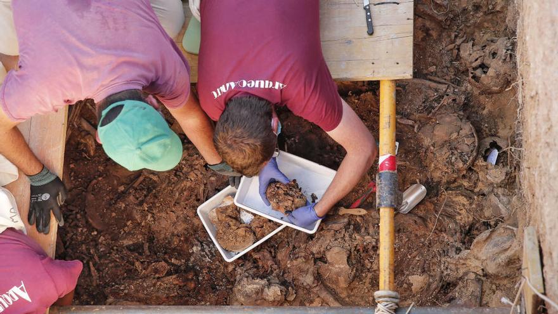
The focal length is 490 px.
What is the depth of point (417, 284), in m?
3.193
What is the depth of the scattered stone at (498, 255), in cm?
293.9
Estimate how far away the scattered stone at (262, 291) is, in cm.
338.5
